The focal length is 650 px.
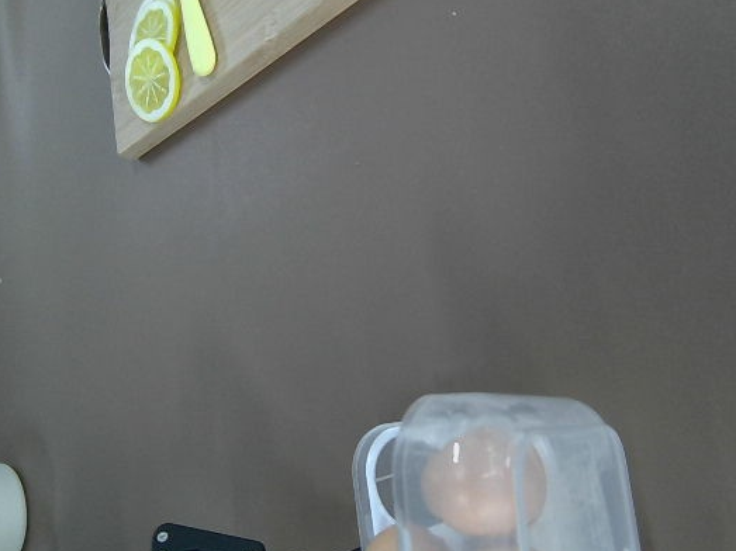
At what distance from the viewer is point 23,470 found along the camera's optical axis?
0.62 m

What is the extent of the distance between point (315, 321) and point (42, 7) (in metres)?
0.52

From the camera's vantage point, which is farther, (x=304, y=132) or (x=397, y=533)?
(x=304, y=132)

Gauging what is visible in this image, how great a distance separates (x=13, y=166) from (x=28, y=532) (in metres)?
0.38

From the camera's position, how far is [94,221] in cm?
56.7

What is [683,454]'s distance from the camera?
253 mm

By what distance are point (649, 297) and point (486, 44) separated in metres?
0.15

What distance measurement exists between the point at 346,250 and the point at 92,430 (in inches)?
12.42

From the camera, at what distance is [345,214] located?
37.7cm

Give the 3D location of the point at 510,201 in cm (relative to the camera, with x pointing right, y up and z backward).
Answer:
(6.7, 3.5, -31.0)

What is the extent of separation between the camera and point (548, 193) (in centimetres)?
29.8

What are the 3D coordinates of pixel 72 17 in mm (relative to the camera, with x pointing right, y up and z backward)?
(-282, 247, -624)

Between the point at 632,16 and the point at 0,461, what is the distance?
0.69m

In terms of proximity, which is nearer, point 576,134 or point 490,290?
point 576,134

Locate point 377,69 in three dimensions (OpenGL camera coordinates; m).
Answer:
(0.005, 0.116, -0.370)

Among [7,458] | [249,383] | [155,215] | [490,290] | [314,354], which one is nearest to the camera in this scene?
[490,290]

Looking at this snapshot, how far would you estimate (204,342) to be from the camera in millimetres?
453

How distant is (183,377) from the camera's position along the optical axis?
0.47 m

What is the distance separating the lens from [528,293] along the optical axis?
30.0 centimetres

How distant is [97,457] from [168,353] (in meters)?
0.13

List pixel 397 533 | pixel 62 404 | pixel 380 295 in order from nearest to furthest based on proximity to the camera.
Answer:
pixel 397 533 → pixel 380 295 → pixel 62 404

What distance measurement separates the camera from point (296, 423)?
390 millimetres
